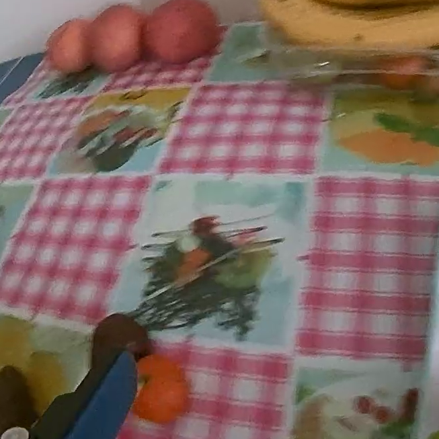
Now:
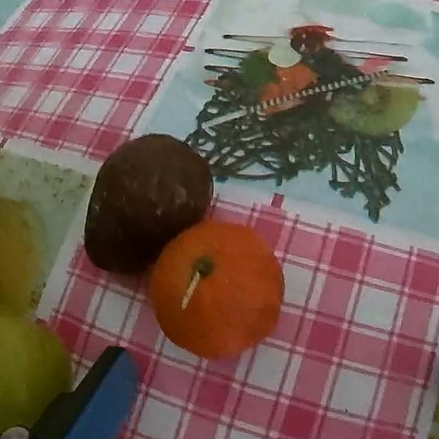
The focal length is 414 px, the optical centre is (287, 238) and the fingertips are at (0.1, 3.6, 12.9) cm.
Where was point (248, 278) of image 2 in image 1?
[170, 383]
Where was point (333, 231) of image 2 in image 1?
[220, 351]
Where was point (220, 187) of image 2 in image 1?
[158, 335]
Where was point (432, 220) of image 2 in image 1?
[279, 334]
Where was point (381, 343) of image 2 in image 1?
[250, 408]
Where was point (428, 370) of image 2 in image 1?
[279, 421]
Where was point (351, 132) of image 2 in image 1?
[229, 288]
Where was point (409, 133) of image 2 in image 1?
[266, 280]
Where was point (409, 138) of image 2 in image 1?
[265, 284]
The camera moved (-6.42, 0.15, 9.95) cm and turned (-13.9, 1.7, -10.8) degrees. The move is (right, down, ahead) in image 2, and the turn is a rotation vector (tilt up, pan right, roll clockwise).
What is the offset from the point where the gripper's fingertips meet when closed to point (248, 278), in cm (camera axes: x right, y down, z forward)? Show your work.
In image 1: (170, 383)
Lens distortion: too large to triangulate
Depth: about 9.8 cm
Right of the camera = (x - centre x) * depth / focal length = (248 - 287) * 9.8 / 414 = -0.9 cm
Down from the camera = (y - centre y) * depth / focal length = (278 - 238) * 9.8 / 414 = 0.9 cm
Offset = (right, down, depth) - fingertips = (-0.9, 0.9, 9.8) - (0.1, 3.6, 12.9) = (-1.0, -2.7, -3.1) cm
If I closed now, would that point be between the fingertips? no
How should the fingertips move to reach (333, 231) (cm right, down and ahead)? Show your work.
In image 1: (220, 351)
Lens distortion: small
Corrected for the turn = (220, 351) rotated by (13.9, -1.7, 10.8) degrees = (199, 234)
Disparity in x = 199 - 333 = -134 px
Pixels from centre = 199 - 287 = -88 px
Depth = (focal length * move right - pixels from centre * move ahead) / disparity = (414 * (-6.42) - (-88) * 9.95) / (-134) = (-2657.88 - (-875.6)) / (-134) = -1782.28 / (-134) = 13.3 cm
Right of the camera = (x - centre x) * depth / focal length = (333 - 287) * 13.3 / 414 = 1.5 cm
Down from the camera = (y - centre y) * depth / focal length = (231 - 238) * 13.3 / 414 = -0.2 cm
Offset = (right, down, depth) - fingertips = (1.5, -0.2, 13.3) - (0.1, 3.6, 12.9) = (1.4, -3.8, 0.4) cm
If I closed now, would that point be between the fingertips? no
